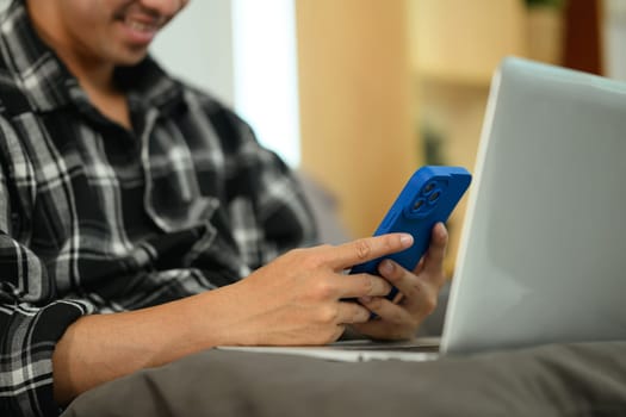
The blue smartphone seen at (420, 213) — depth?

1.24 m

